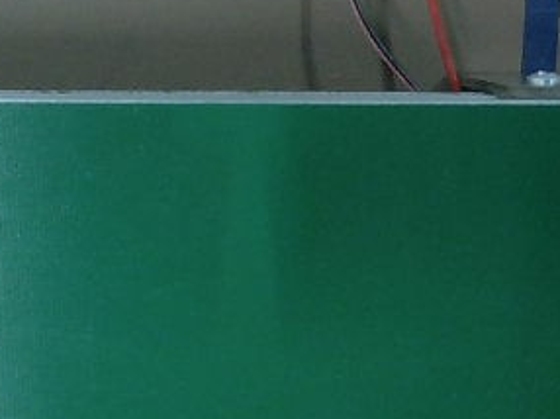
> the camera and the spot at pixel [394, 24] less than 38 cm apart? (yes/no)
yes
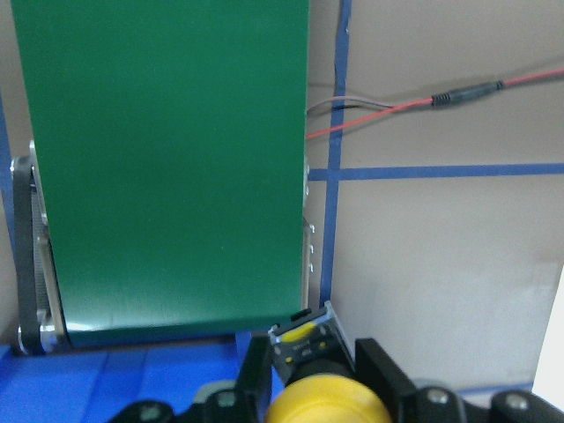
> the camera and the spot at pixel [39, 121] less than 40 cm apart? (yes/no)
yes
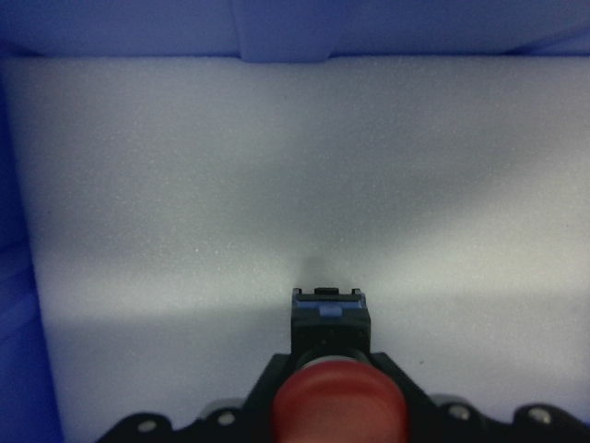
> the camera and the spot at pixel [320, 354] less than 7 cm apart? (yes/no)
no
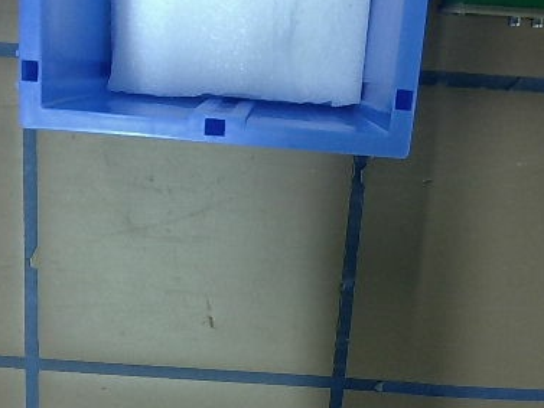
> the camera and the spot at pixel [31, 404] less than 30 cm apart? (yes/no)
no
